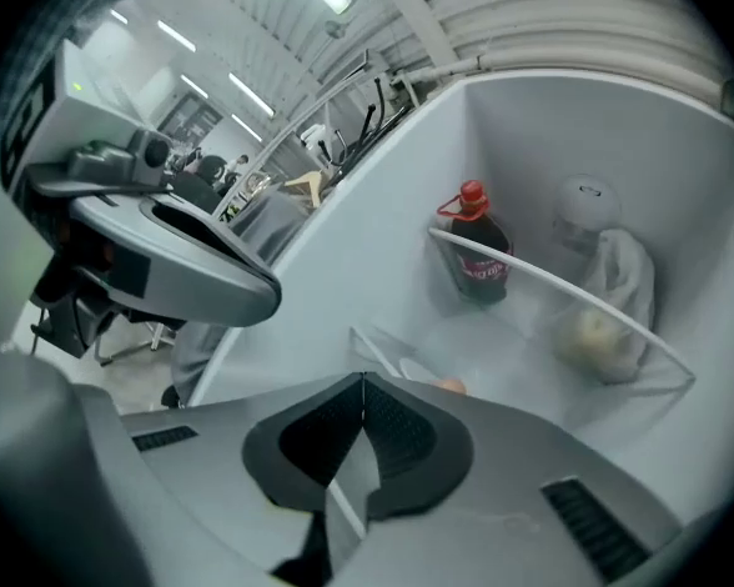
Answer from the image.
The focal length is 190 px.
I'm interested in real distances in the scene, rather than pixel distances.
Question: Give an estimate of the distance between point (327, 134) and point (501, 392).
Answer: Approx. 133.3 centimeters.

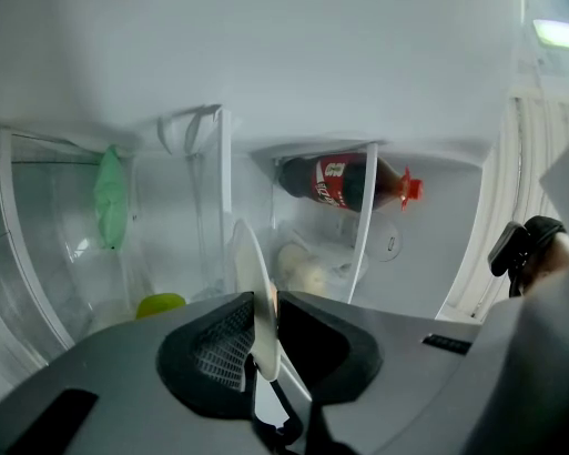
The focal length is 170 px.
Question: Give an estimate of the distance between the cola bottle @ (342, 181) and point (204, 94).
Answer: Approx. 23.1 centimeters.

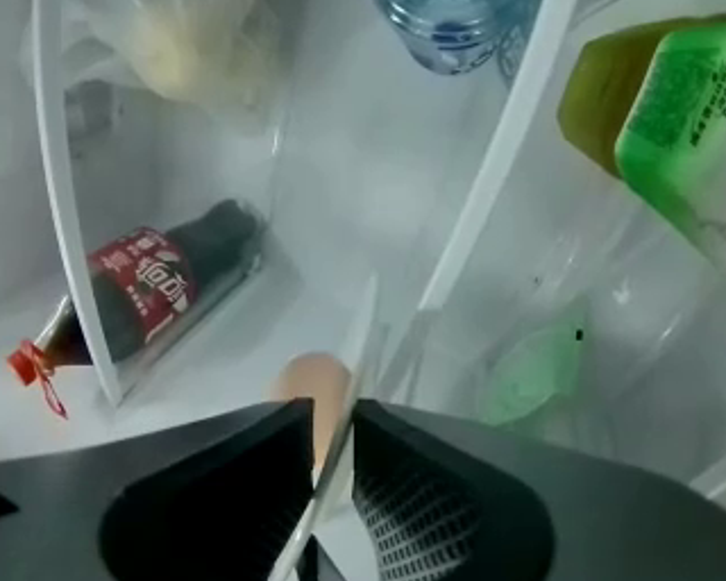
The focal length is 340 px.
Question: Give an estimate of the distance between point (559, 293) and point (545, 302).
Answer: Approx. 2.7 centimeters.

